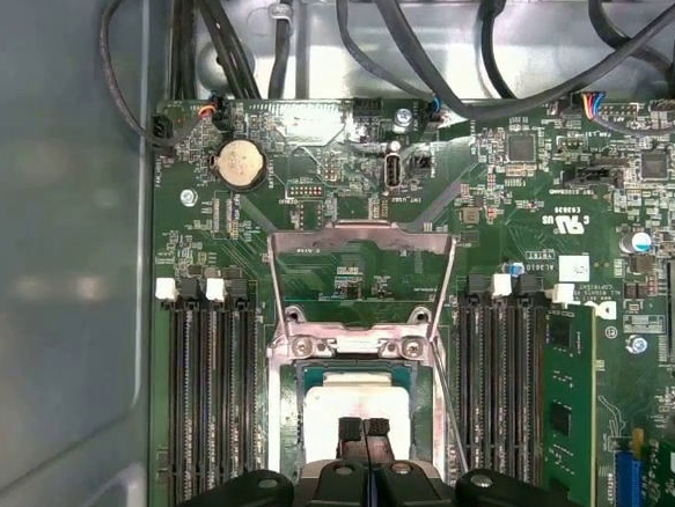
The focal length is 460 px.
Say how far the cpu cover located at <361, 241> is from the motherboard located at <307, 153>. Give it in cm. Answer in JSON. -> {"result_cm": 4.6}
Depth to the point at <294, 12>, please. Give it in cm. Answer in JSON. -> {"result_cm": 22.0}
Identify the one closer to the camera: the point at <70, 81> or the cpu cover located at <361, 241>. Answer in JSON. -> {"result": "point at <70, 81>"}
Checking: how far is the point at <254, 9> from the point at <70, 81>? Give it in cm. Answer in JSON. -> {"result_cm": 10.9}
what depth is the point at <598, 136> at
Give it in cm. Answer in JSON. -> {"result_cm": 20.1}
